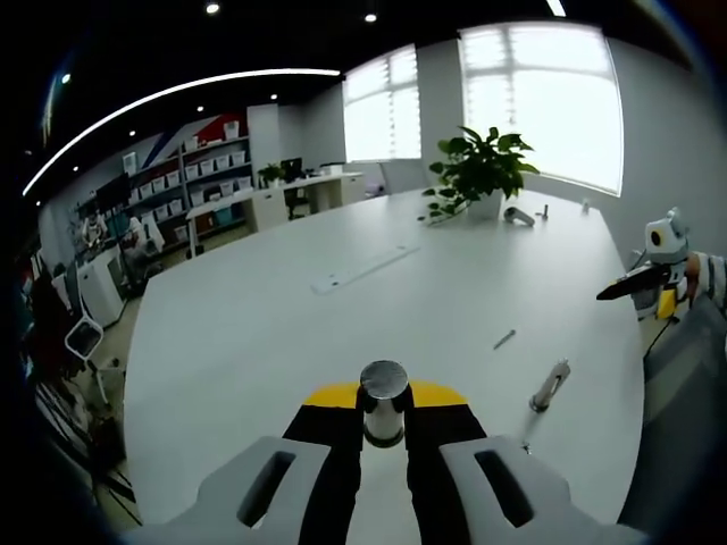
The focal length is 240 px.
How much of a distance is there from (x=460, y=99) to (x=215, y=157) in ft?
14.997

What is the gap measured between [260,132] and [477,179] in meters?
5.207

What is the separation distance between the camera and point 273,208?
2.516 metres

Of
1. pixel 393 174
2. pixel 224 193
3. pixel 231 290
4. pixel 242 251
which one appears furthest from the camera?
pixel 224 193

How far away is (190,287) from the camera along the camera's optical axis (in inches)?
19.69

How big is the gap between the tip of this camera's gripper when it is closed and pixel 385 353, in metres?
0.196

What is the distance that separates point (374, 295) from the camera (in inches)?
17.00

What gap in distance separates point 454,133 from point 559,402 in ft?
9.399

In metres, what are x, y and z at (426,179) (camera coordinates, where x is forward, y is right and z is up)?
(1.531, 0.321, 0.672)

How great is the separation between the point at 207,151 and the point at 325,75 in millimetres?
2817

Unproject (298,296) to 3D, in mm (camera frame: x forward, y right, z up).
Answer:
(441, -157, -37)

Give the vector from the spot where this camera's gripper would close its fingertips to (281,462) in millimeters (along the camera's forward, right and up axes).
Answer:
(-65, -32, 4)

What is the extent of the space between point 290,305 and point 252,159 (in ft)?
16.950

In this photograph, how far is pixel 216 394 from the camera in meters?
0.236

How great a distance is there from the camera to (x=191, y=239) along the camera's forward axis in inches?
85.82

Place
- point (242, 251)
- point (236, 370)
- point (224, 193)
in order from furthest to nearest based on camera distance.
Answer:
point (224, 193)
point (242, 251)
point (236, 370)

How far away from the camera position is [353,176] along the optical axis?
3107 millimetres

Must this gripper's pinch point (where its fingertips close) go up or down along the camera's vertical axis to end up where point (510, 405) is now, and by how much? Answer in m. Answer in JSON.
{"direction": "down", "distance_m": 0.086}

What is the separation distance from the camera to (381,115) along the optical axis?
122.12 inches

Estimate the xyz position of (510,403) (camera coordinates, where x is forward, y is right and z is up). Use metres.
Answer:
(0.216, 0.149, -0.143)

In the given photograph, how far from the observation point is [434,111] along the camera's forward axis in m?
2.361

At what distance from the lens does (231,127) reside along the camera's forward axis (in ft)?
11.178

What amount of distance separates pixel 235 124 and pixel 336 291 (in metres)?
5.135

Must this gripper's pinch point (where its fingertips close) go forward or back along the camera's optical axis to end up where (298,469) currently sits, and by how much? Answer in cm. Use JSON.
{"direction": "back", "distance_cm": 7.0}

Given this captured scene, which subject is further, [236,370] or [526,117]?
[526,117]

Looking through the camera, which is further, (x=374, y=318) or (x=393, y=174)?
(x=393, y=174)

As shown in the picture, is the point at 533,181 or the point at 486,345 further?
the point at 533,181
